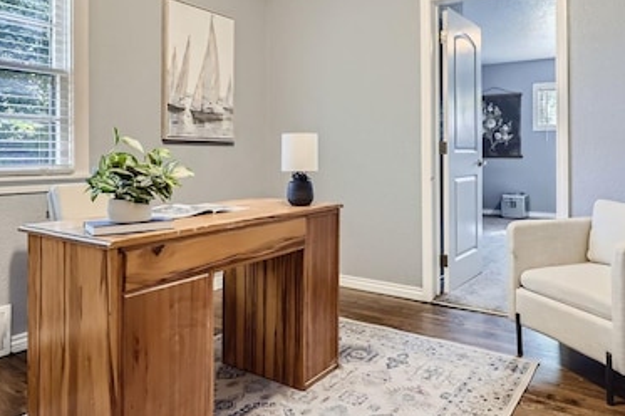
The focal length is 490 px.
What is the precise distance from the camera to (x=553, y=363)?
2611mm

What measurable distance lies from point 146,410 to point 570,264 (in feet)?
7.46

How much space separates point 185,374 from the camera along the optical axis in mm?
1722

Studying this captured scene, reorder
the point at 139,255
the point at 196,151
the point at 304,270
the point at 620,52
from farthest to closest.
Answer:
1. the point at 196,151
2. the point at 620,52
3. the point at 304,270
4. the point at 139,255

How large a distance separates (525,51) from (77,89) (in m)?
6.17

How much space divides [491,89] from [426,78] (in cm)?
506

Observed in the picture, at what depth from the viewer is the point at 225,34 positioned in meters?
3.81

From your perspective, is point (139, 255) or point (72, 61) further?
point (72, 61)

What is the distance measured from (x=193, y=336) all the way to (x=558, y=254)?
204cm

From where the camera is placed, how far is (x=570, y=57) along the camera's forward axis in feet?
9.63

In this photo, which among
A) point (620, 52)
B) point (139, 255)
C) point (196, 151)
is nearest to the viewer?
point (139, 255)

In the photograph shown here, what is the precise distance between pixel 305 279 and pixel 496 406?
3.13 feet

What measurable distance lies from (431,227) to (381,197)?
0.45 m

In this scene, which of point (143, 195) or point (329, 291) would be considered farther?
point (329, 291)

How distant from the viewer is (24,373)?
2.53m

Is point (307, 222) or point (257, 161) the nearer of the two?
point (307, 222)

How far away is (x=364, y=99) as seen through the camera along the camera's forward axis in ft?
12.5

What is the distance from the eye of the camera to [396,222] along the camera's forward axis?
3753mm

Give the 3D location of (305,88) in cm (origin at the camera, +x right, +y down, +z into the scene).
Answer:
(-6, -103, 410)

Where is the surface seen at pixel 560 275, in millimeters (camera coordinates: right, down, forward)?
(1229, 324, 2497)

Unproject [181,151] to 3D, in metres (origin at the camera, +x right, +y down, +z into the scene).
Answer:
(-0.96, -0.42, 3.61)

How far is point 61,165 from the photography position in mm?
2868

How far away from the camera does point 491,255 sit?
16.3 feet
